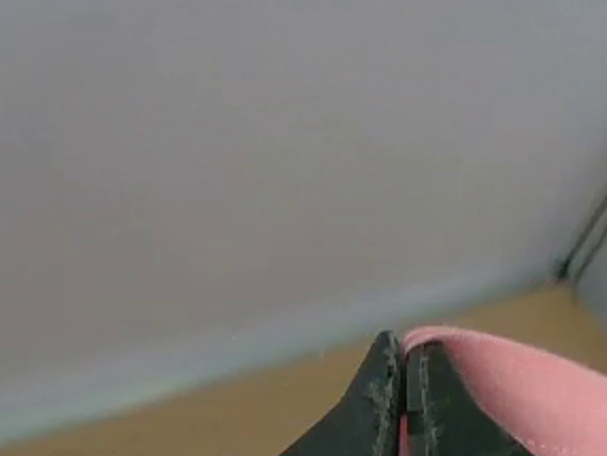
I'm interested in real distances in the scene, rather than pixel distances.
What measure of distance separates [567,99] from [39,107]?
481mm

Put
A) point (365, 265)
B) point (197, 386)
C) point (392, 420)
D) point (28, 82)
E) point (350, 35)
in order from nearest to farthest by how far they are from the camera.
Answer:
1. point (392, 420)
2. point (28, 82)
3. point (350, 35)
4. point (197, 386)
5. point (365, 265)

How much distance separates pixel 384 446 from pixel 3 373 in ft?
2.044

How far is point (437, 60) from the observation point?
0.649 meters

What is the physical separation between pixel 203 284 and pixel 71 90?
0.234 meters

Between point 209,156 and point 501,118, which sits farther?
point 501,118

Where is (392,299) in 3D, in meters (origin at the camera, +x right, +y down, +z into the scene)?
(0.094, 0.074, 0.865)

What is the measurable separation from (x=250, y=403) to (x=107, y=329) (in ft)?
0.453

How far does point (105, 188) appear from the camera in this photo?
58.5 cm

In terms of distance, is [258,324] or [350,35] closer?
[350,35]

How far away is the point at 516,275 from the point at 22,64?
0.646 metres

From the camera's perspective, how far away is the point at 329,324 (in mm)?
824

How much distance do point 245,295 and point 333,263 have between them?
0.285ft

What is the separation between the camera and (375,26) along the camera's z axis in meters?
0.594

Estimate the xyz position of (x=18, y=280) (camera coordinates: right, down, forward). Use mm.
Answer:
(-193, 36, 605)

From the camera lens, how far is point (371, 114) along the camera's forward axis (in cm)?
65.9

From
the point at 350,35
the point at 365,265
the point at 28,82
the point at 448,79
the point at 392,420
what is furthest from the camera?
the point at 365,265

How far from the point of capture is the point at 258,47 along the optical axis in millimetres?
561

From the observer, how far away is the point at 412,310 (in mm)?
878

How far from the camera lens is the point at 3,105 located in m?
0.505

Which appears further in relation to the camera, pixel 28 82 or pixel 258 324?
pixel 258 324

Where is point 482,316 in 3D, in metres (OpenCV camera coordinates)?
(0.194, 0.096, 0.888)

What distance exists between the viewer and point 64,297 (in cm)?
64.0
